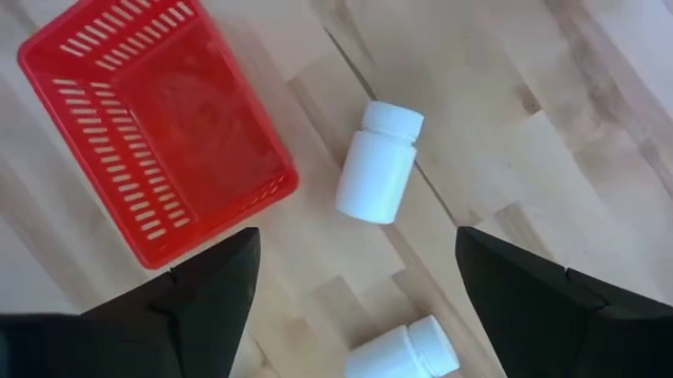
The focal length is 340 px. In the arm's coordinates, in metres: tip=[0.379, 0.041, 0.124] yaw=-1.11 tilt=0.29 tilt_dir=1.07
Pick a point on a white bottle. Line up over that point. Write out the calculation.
White bottle: at (382, 153)
Spot straight below the gripper: (380, 199)
Gap right in the image ≈ 0.001 m
Gap up in the image ≈ 0.026 m
Image right, in the arm's axes = (cos(yaw), sin(yaw)) = (cos(-1.11), sin(-1.11)) = (0.445, -0.896)
Image up, in the arm's axes = (-sin(yaw), cos(yaw)) = (0.896, 0.445)
Move = gap right × image right + gap up × image up = 0.001 × (0.445, -0.896) + 0.026 × (0.896, 0.445) = (0.024, 0.011) m
New position = tip + move = (0.379, 0.041) + (0.024, 0.011) = (0.403, 0.052) m
Length of the move = √(0.024² + 0.011²) = 0.026 m
Lined up to begin with (within 0.02 m)? 0.026 ≥ 0.02, so no
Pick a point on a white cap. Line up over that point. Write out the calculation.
White cap: at (391, 120)
Spot straight below the gripper: (380, 199)
Gap right in the image ≈ 0.006 m
Gap up in the image ≈ 0.046 m
Image right, in the arm's axes = (cos(yaw), sin(yaw)) = (cos(-1.11), sin(-1.11)) = (0.445, -0.896)
Image up, in the arm's axes = (-sin(yaw), cos(yaw)) = (0.896, 0.445)
Move = gap right × image right + gap up × image up = 0.006 × (0.445, -0.896) + 0.046 × (0.896, 0.445) = (0.044, 0.015) m
New position = tip + move = (0.379, 0.041) + (0.044, 0.015) = (0.423, 0.056) m
Length of the move = √(0.044² + 0.015²) = 0.046 m
Lined up to begin with (within 0.02 m)? 0.046 ≥ 0.02, so no
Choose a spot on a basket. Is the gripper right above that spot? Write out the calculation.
Basket: at (129, 66)
Spot straight below the gripper: (380, 199)
Gap right in the image ≈ -0.185 m
Gap up in the image ≈ 0.089 m
Image right, in the arm's axes = (cos(yaw), sin(yaw)) = (cos(-1.11), sin(-1.11)) = (0.445, -0.896)
Image up, in the arm's axes = (-sin(yaw), cos(yaw)) = (0.896, 0.445)
Move = gap right × image right + gap up × image up = -0.185 × (0.445, -0.896) + 0.089 × (0.896, 0.445) = (-0.003, 0.205) m
New position = tip + move = (0.379, 0.041) + (-0.003, 0.205) = (0.376, 0.246) m
Length of the move = √((-0.003)² + 0.205²) = 0.205 m
Lined up (within 0.02 m)? 0.205 ≥ 0.02, so no
